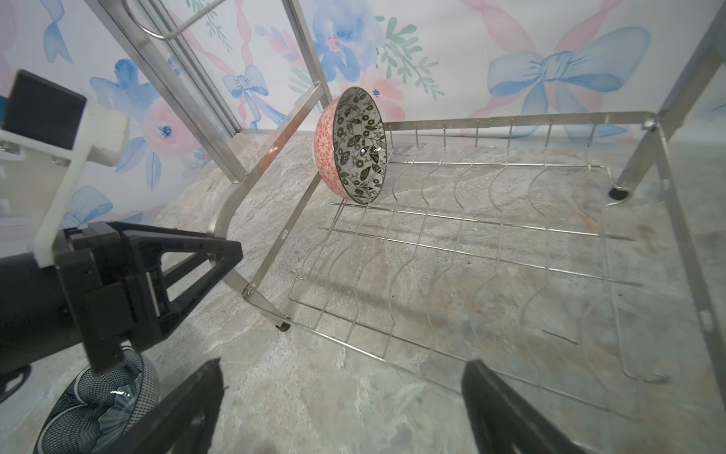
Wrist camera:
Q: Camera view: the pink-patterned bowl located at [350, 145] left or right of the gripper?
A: Right
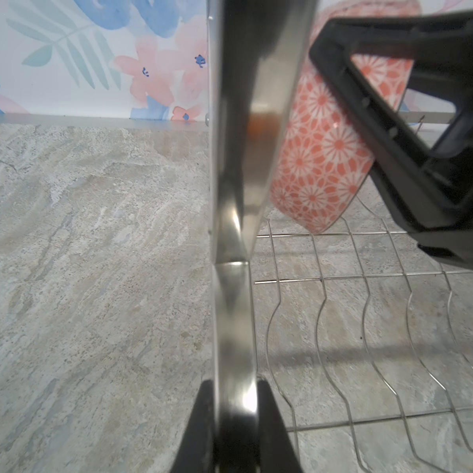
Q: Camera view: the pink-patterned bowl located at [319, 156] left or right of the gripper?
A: Right
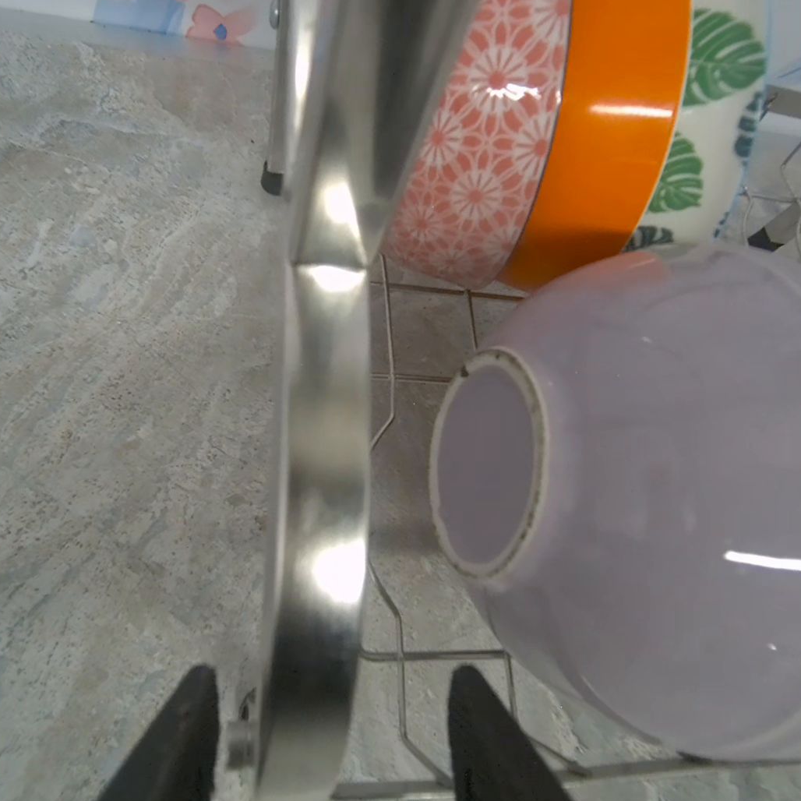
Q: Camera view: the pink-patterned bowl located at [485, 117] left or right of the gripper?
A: Right
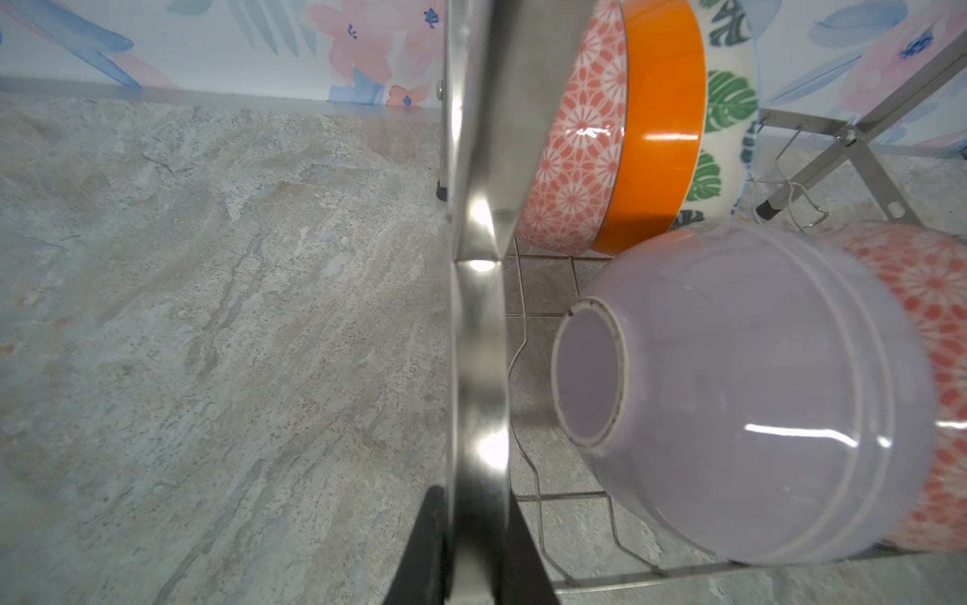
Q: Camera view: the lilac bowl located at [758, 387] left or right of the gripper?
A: Right
